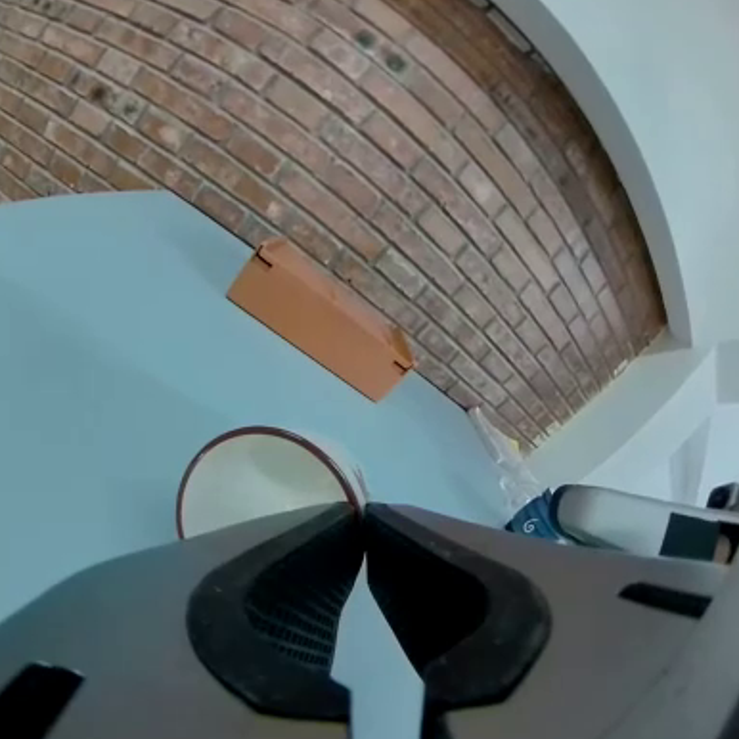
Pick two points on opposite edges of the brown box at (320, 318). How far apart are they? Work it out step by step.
Real size ≈ 23.1 cm
Edges: (249, 262), (397, 380)
Size in pixels = √((397 − 249)² + (380 − 262)²) = 189 px
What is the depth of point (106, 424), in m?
0.135
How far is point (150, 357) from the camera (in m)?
0.190
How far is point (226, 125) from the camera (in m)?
0.399
